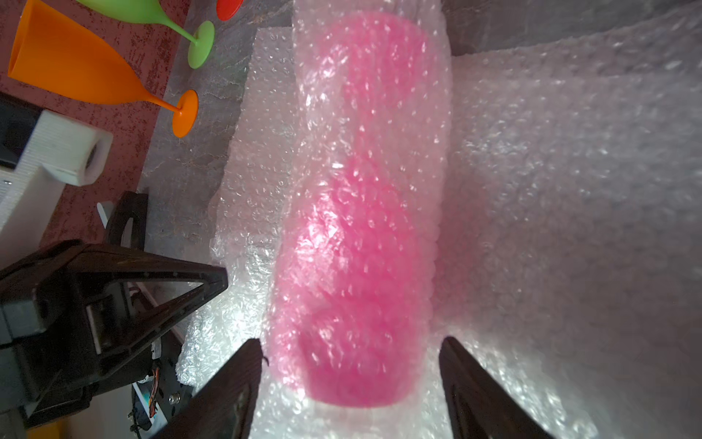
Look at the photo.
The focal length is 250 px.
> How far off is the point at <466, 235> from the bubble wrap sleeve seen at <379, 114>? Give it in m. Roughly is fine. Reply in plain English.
A string stretched from the bubble wrap sleeve seen at <379, 114> to the point at <466, 235> would measure 0.10 m.
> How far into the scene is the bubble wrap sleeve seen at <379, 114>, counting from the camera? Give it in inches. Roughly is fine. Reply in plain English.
The range from the camera to the bubble wrap sleeve seen at <379, 114> is 4 in.
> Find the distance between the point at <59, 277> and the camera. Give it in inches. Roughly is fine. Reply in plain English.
In this image, the depth of the point at <59, 277> is roughly 5 in.
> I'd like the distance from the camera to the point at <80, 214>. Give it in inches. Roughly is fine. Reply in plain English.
From the viewpoint of this photo, the point at <80, 214> is 19 in away.
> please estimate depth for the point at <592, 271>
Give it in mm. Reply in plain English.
The depth of the point at <592, 271> is 131 mm.
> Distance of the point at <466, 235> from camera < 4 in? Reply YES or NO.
NO.
